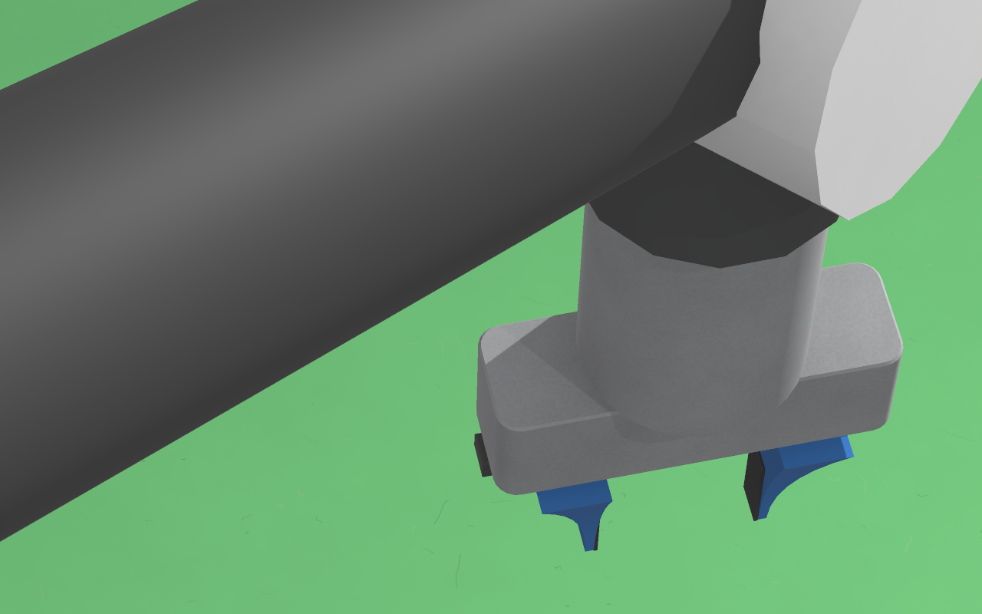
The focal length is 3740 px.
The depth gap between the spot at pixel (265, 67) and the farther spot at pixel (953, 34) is 125 millimeters.
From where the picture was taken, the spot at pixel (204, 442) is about 2315 millimeters away.
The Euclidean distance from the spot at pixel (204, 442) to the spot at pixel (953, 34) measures 1625 millimeters.
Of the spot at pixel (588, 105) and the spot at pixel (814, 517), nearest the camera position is the spot at pixel (588, 105).
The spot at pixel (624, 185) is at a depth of 754 millimeters.
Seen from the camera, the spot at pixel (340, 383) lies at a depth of 2347 millimeters.
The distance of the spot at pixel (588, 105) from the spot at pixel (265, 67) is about 71 millimeters.
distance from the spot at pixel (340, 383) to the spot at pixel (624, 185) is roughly 1600 millimeters
